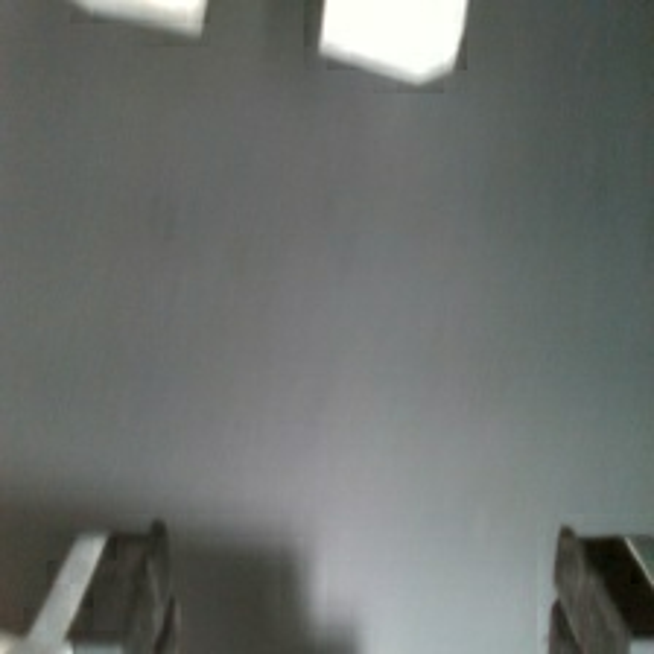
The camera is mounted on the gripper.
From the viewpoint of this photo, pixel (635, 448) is 6.0 in away.
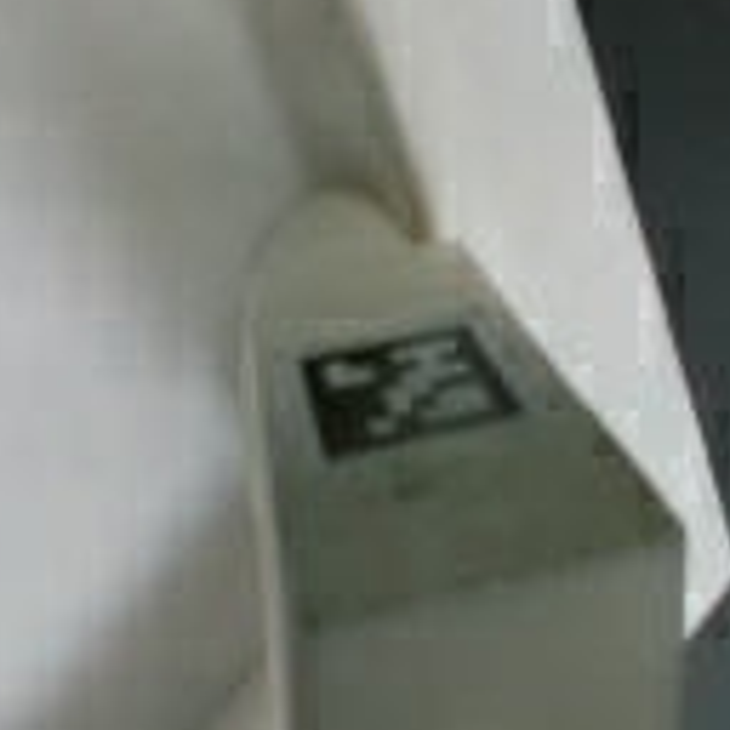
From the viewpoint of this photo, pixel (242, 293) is 6.0 in away.
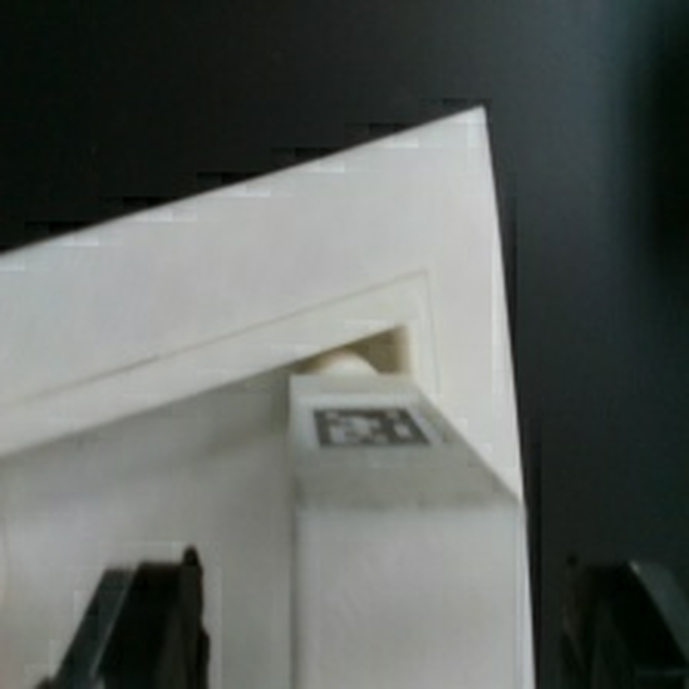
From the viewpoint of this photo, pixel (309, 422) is 3.5 in away.
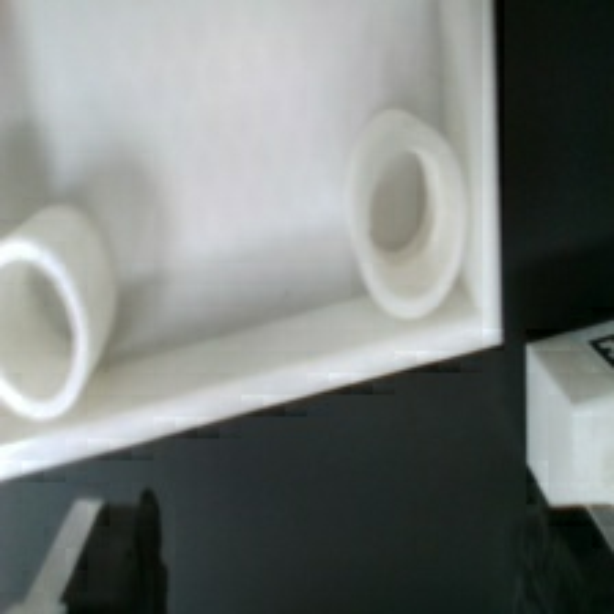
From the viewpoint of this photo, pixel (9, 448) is 5.3 in away.
